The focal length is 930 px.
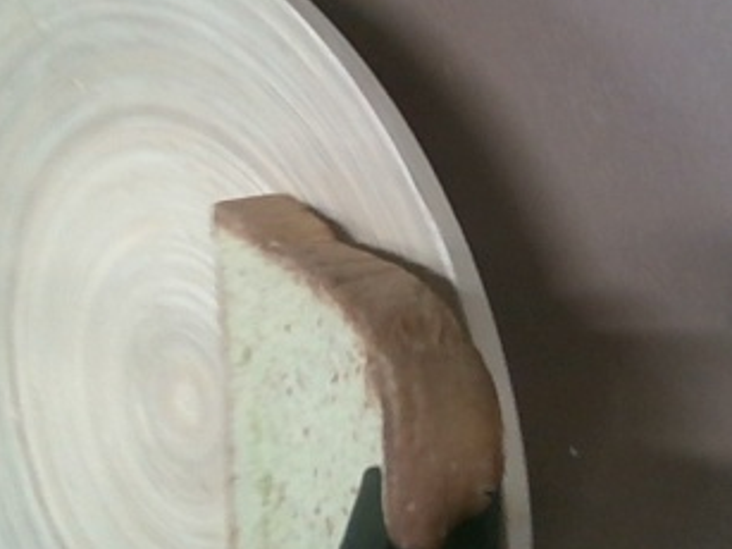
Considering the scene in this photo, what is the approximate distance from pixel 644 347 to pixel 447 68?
0.087 m

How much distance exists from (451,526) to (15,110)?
9.73 inches

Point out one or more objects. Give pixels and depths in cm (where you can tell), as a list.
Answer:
- bread (361, 406)
- plate (65, 263): 34.5 cm

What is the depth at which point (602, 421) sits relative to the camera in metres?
0.220

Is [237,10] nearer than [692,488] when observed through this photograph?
No

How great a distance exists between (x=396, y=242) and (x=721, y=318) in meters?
0.075

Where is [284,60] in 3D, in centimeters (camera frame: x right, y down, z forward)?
(-1.9, -5.2, 22.7)

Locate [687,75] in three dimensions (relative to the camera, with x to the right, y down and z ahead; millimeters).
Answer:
(70, -43, 192)

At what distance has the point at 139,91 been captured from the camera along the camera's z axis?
290 millimetres

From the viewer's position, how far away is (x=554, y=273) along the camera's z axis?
22.3 centimetres

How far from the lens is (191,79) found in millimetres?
269

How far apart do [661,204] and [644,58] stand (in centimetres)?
3.3

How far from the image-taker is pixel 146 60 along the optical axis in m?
0.280

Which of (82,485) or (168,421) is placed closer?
(168,421)

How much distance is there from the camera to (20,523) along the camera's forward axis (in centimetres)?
37.8

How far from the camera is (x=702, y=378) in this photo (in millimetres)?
201

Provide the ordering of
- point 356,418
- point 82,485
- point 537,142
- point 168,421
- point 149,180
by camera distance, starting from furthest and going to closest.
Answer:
point 82,485
point 168,421
point 149,180
point 537,142
point 356,418

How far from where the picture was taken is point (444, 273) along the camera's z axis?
19.8 cm
